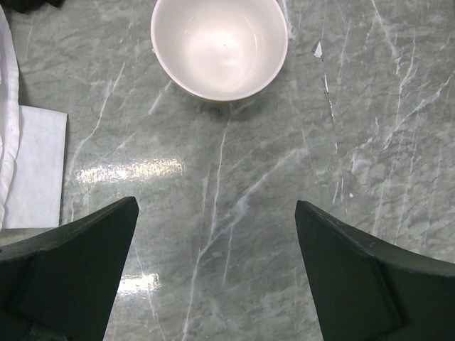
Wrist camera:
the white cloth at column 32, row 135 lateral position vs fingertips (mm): left: 170
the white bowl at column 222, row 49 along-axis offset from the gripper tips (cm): 19.7
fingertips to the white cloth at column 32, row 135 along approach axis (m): 0.099
